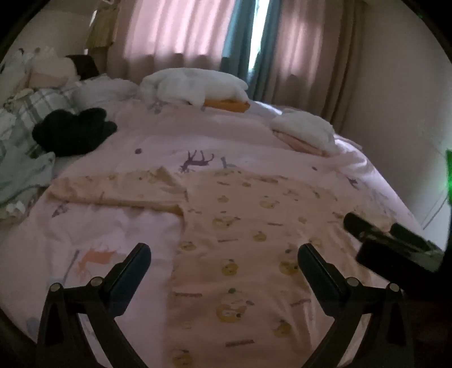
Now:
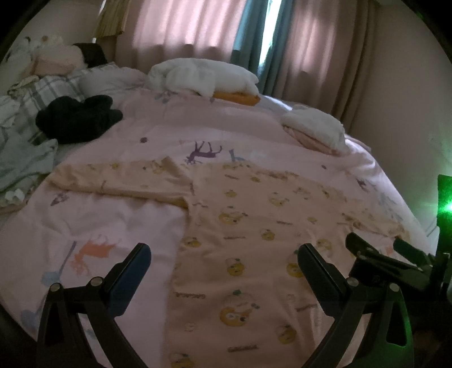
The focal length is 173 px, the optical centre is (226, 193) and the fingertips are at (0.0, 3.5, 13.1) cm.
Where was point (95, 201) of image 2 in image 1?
[94, 211]
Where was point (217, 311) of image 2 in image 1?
[213, 309]
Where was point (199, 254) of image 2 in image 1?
[194, 256]
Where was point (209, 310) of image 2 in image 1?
[206, 308]
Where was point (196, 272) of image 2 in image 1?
[192, 273]
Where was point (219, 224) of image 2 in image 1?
[212, 228]
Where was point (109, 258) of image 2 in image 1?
[110, 264]
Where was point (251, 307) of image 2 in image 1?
[246, 304]
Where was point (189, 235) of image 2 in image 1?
[185, 239]
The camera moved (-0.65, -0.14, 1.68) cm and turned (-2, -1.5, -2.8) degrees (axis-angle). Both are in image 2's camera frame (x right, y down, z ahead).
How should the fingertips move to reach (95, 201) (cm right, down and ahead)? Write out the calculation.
Match in image 1: (94, 211)
Lens distortion: too large to triangulate
Depth ≈ 23.5 cm
Right of the camera ≈ -22.6 cm
Down from the camera ≈ 1.4 cm
From the fingertips = (right, down, depth) - fingertips = (-22.6, 1.4, 23.5) - (0.0, 3.5, 13.1) = (-22.6, -2.1, 10.4) cm
Would the fingertips close on that exact spot? no
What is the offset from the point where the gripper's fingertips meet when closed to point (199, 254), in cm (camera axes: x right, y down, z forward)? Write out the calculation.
Match in image 1: (194, 256)
Lens distortion: small
Corrected for the turn = (194, 256) rotated by (2, 1.5, 2.8) degrees = (196, 247)
Parallax in y = 247 - 254 = -7 px, too small to triangulate
Depth ≈ 21.3 cm
Right of the camera ≈ -3.6 cm
Down from the camera ≈ 7.9 cm
From the fingertips = (right, down, depth) - fingertips = (-3.6, 7.9, 21.3) - (0.0, 3.5, 13.1) = (-3.6, 4.4, 8.2) cm
Would the fingertips close on that exact spot? no
